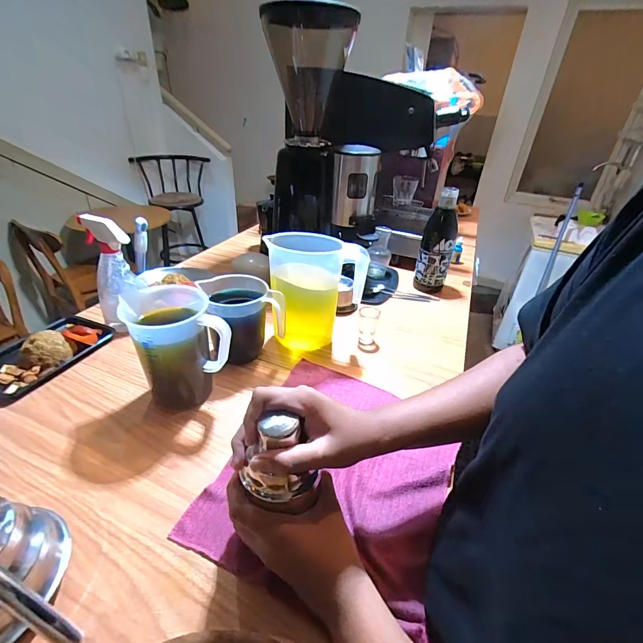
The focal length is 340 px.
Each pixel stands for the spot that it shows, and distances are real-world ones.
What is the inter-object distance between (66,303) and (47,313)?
0.109 metres

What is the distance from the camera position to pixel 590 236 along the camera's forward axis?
72.06 inches

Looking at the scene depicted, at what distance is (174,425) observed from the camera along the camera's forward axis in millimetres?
516

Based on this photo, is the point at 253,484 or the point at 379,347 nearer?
the point at 253,484

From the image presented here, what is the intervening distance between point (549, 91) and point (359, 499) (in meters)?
2.786

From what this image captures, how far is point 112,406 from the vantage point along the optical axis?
21.35 inches

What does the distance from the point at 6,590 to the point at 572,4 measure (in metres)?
2.860

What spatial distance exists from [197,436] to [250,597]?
22.1 centimetres

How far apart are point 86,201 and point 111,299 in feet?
6.602

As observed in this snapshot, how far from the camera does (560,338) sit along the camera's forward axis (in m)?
0.245

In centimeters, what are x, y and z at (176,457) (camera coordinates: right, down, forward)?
(-19.9, 18.6, 46.9)

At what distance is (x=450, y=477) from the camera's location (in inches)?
18.17

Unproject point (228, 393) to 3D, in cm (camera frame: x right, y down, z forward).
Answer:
(-15.7, 12.2, 57.9)

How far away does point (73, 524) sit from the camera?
15.40 inches

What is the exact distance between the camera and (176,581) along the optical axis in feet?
1.154

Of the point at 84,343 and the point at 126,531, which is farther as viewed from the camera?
the point at 84,343

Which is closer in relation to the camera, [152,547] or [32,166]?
[152,547]

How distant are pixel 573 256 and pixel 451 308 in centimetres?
138.0

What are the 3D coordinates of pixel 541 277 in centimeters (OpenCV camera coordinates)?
(124.7, -24.8, 194.5)

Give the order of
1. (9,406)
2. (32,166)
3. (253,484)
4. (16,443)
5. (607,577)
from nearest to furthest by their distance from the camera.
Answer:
(607,577), (253,484), (16,443), (9,406), (32,166)

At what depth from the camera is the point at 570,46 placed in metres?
2.009

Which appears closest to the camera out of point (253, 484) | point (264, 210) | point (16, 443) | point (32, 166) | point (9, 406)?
point (253, 484)

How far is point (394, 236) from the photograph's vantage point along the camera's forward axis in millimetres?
1009
